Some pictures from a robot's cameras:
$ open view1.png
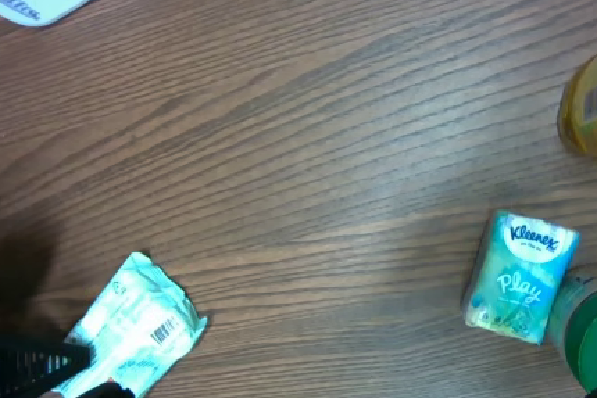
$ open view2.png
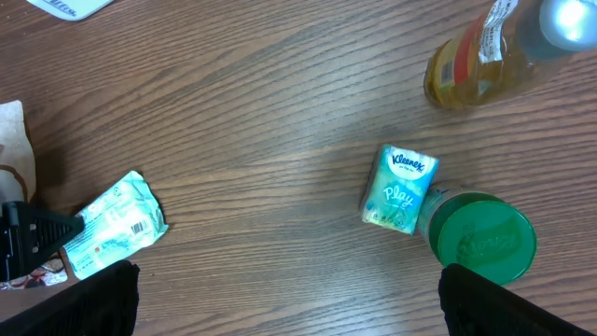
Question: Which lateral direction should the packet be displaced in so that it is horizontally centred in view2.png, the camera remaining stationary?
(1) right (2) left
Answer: 1

